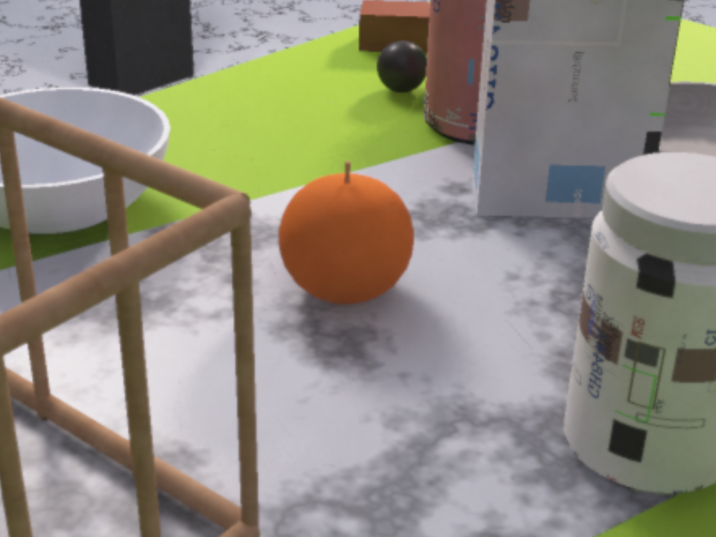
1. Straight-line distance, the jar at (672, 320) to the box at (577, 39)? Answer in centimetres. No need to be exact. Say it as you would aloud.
twenty-two centimetres
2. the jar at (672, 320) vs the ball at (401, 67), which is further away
the ball
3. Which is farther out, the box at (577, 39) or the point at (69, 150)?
the box at (577, 39)
